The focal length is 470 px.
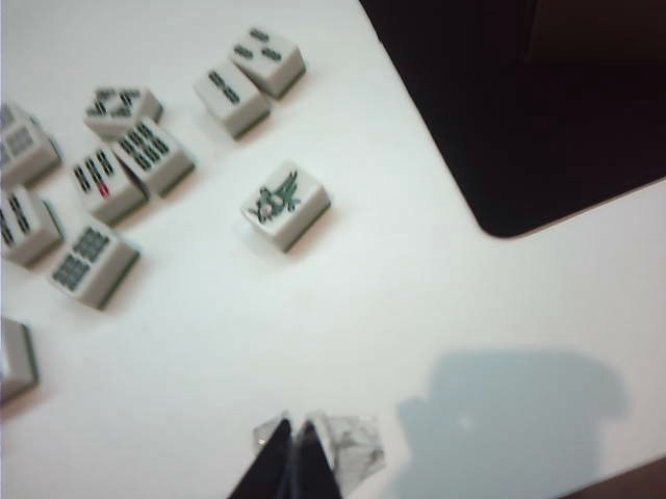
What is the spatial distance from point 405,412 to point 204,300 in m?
0.133

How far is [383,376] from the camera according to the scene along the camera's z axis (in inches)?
9.53

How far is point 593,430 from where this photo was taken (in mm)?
213

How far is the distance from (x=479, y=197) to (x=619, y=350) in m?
0.104

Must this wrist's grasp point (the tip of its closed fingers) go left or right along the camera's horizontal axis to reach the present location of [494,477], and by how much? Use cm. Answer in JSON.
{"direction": "right", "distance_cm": 7.8}

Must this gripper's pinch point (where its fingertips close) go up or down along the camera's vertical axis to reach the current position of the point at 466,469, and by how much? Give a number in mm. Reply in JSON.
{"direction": "down", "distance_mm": 62}

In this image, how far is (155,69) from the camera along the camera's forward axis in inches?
14.59

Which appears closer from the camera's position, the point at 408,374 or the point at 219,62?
the point at 408,374

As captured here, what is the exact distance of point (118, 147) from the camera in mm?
315

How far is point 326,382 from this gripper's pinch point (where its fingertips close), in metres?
0.156

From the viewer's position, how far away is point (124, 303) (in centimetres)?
29.4

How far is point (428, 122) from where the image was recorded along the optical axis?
295mm

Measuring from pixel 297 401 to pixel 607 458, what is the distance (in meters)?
0.145

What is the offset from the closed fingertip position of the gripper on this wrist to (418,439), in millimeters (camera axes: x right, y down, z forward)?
(46, 53, 132)

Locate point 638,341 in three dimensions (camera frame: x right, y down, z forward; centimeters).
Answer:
(13.9, 4.3, 22.3)

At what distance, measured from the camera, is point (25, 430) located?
0.275 m

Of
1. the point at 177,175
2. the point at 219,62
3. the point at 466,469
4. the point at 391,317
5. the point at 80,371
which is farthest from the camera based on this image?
the point at 219,62

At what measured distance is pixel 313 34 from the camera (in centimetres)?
34.9

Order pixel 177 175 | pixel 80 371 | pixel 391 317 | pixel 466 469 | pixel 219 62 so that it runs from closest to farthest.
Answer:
1. pixel 466 469
2. pixel 391 317
3. pixel 80 371
4. pixel 177 175
5. pixel 219 62

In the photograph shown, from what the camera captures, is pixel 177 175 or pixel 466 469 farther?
pixel 177 175

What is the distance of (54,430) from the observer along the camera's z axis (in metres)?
0.271

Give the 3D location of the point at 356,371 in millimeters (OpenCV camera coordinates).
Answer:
(8, 63, 246)

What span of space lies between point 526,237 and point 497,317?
0.047m

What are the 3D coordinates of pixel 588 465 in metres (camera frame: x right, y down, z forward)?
(0.108, 0.094, 0.208)

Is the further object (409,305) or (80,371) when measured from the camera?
(80,371)

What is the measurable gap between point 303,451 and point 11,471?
0.271 metres

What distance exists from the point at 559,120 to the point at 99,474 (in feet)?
1.064
